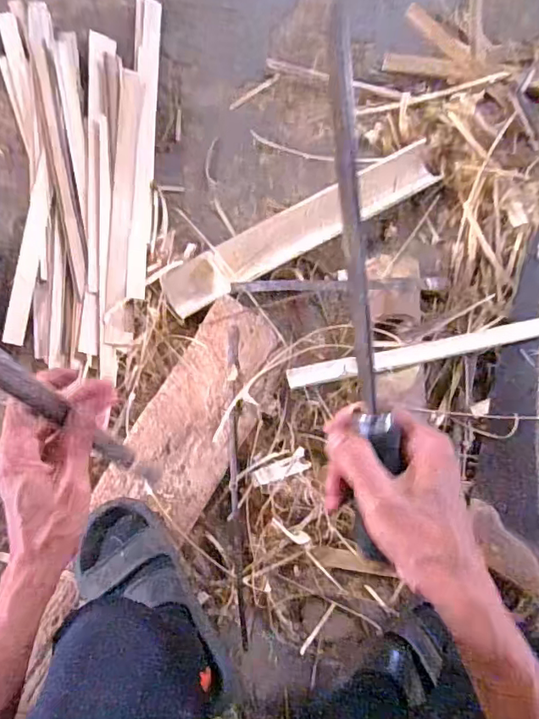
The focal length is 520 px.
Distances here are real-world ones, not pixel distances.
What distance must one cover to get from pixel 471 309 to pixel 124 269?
16.99 inches

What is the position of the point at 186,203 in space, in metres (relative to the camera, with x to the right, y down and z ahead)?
(-0.111, -0.186, 0.738)

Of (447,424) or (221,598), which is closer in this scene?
(221,598)

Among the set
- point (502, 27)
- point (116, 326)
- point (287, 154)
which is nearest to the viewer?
point (116, 326)

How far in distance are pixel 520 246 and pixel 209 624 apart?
622mm

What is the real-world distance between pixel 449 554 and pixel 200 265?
1.595 ft

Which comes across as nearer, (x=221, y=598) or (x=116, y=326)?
(x=221, y=598)

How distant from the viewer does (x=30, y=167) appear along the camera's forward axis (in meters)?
0.708

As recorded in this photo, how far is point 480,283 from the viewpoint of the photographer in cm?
73.5

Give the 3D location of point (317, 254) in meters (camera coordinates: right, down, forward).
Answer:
(0.058, -0.121, 0.734)

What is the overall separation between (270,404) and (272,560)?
18.8 centimetres

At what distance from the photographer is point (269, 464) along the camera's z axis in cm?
61.7

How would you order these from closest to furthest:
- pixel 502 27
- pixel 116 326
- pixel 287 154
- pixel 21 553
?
pixel 21 553 → pixel 116 326 → pixel 287 154 → pixel 502 27

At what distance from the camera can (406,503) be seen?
0.973 ft

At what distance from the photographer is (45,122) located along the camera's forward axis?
71.8cm

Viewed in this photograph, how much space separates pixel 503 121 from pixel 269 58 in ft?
1.044

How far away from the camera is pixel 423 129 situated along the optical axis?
78.2cm

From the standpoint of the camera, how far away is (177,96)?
77.5 centimetres

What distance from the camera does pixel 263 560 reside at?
59.6 cm

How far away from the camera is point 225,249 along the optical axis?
2.272 ft

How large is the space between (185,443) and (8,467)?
281 millimetres

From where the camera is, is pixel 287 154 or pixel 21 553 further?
pixel 287 154

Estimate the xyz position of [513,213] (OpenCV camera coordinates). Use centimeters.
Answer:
(31.6, -17.3, 77.2)
